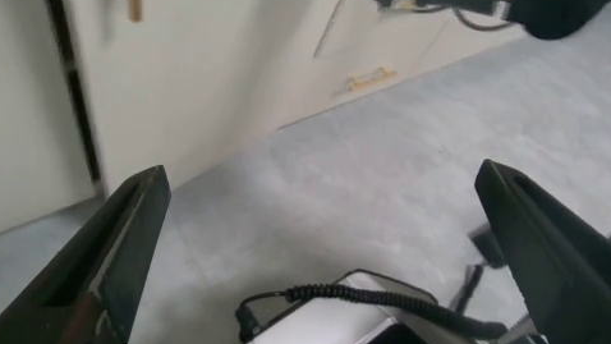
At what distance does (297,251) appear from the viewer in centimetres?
87.5

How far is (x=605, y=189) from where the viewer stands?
1.385 metres

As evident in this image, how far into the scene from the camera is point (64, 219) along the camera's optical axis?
742 millimetres

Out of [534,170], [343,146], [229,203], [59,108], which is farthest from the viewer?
[534,170]

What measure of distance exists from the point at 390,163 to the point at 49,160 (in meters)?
0.786

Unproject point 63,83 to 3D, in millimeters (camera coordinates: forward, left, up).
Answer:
(442, 262, 95)

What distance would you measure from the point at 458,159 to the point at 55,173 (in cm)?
99.7

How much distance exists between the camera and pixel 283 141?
39.51 inches

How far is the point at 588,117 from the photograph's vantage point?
1.542 meters

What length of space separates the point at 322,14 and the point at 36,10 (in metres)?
0.396

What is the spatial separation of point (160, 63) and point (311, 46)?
0.902 feet

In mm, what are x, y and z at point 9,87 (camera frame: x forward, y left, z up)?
(403, 294, 84)

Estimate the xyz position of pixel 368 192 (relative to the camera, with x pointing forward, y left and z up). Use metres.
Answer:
(1.018, -0.152, -0.050)

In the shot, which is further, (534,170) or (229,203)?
(534,170)

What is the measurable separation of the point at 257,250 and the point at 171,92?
39.4cm

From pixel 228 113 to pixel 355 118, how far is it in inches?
19.23

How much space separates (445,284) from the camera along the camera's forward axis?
972mm

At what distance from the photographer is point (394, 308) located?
651 millimetres

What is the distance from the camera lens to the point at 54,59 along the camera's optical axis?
41.0cm

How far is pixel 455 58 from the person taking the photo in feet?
4.070

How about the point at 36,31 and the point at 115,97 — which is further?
the point at 115,97

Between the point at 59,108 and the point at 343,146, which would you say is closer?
the point at 59,108

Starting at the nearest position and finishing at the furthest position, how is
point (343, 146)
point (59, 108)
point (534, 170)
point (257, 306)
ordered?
point (59, 108), point (257, 306), point (343, 146), point (534, 170)
